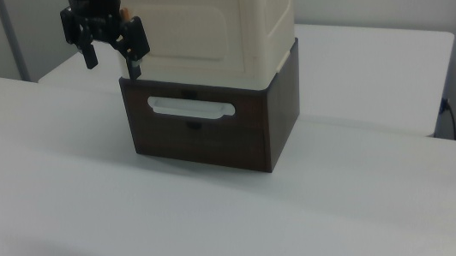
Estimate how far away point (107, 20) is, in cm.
77.9
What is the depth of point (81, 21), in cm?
81.1
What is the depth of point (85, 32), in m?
0.809
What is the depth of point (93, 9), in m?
0.752
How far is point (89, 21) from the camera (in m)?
0.800
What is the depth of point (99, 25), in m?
0.794
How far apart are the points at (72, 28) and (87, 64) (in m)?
0.064
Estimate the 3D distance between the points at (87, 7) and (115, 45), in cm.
7.4
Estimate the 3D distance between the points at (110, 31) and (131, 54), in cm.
4.7
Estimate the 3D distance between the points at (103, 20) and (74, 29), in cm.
8.2
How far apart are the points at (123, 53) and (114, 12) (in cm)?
6.5
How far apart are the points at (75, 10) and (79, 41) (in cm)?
8.6
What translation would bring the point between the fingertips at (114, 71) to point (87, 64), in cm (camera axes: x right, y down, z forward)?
-4.7, -1.2, 0.8
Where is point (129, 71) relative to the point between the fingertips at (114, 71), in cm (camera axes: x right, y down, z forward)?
3.0, 0.5, -3.9
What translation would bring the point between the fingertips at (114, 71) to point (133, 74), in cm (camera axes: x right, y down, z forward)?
3.5, 0.8, -3.5
